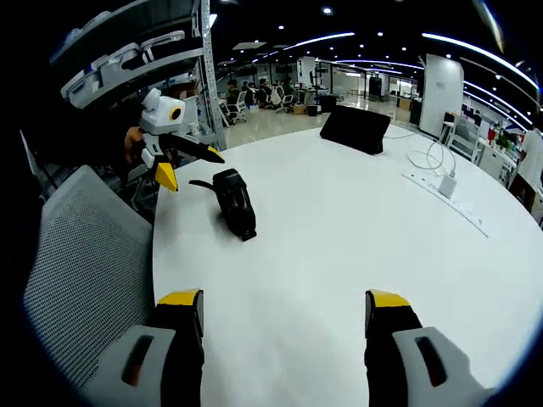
The photo places pixel (212, 287) at a depth of 20.6 cm.
Pixel (170, 226) lies at roughly 30.6 cm from the camera.
Pixel (350, 67) appears at a camera distance of 441.2 cm.
Relative to the camera, pixel (406, 161) is deeper than pixel (417, 288) by 27.4 cm.
Of pixel (413, 111) and pixel (303, 166), the one in front from the camera's view is pixel (303, 166).
